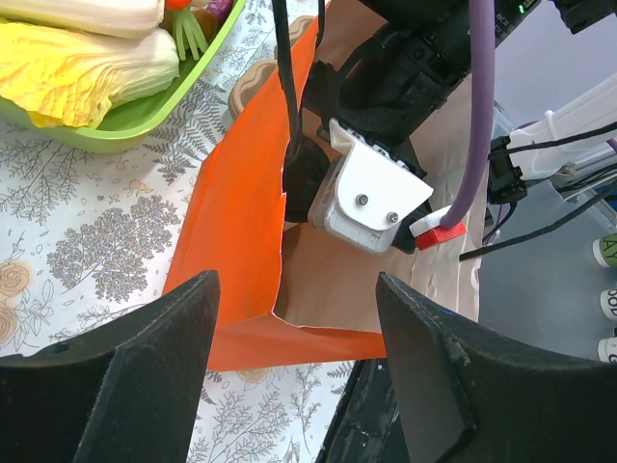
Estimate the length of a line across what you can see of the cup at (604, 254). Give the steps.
Real span ≈ 6.1 cm
Edges: (604, 237), (604, 266)
Apparent span = 266 - 237 = 29 px
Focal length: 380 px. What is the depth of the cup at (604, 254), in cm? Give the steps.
Depth = focal length · real span / apparent span = 380 · 6.1 / 29 = 79.9 cm
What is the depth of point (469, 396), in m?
0.070
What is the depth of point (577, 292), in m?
0.724
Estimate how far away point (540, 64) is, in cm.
68.7
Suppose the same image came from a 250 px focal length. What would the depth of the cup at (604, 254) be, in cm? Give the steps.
Depth = focal length · real span / apparent span = 250 · 6.1 / 29 = 52.6 cm
